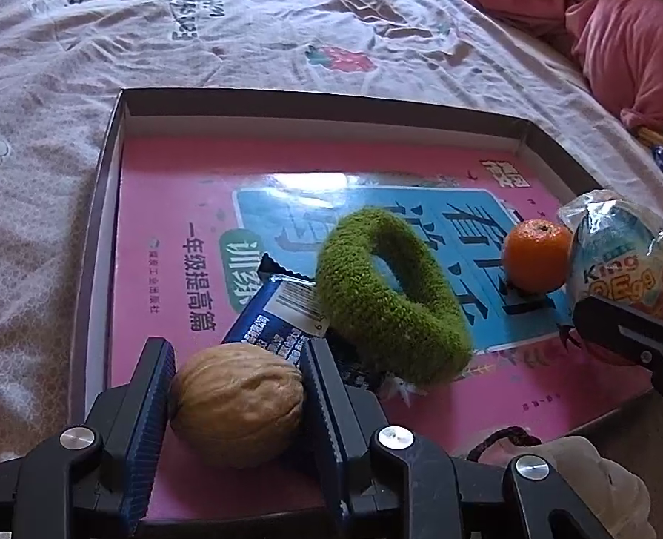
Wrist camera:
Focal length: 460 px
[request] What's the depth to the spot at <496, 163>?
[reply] About 31.5 cm from the camera.
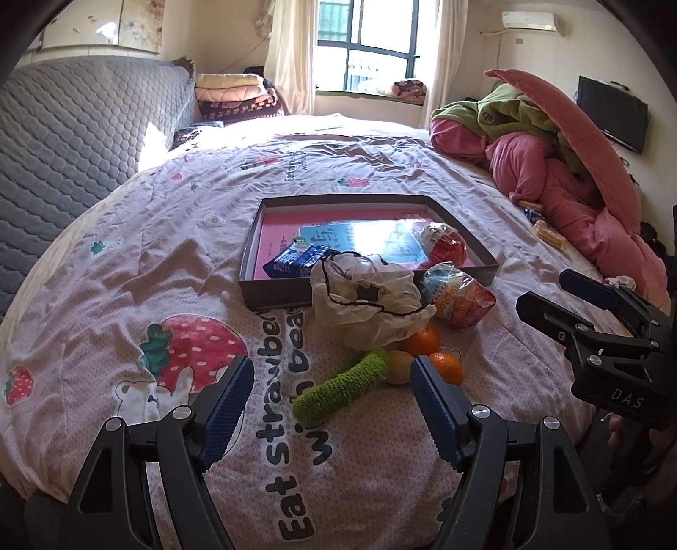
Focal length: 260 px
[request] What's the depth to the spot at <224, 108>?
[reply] About 142.0 cm from the camera.
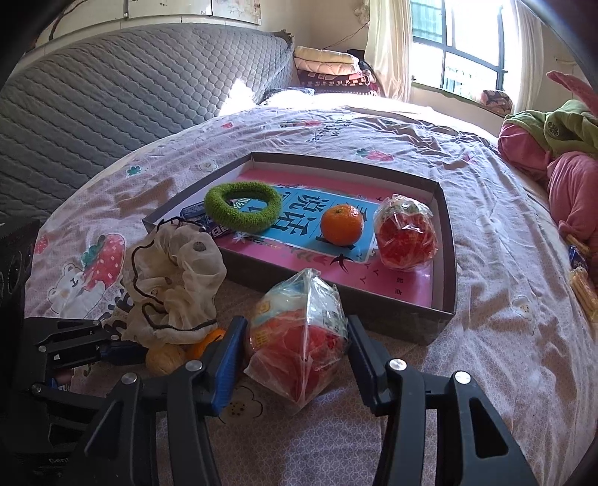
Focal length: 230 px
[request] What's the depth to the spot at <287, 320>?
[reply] About 9.3 cm from the camera.
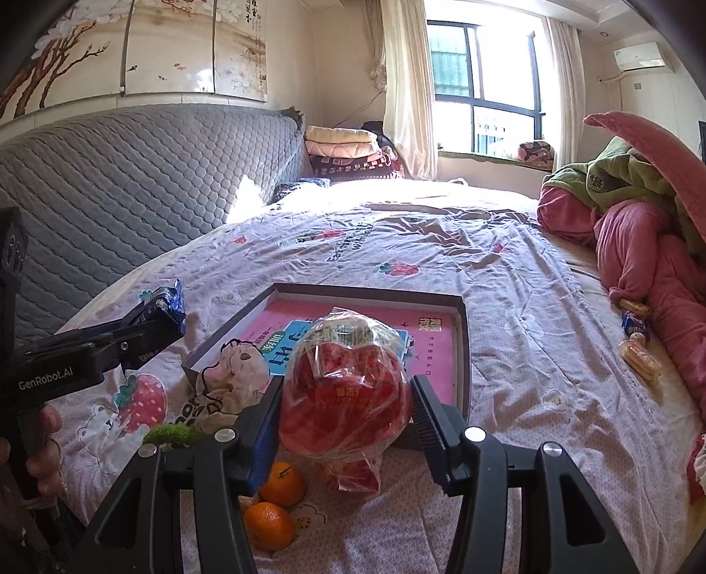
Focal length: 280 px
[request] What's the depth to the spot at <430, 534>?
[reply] About 12.9 cm from the camera.
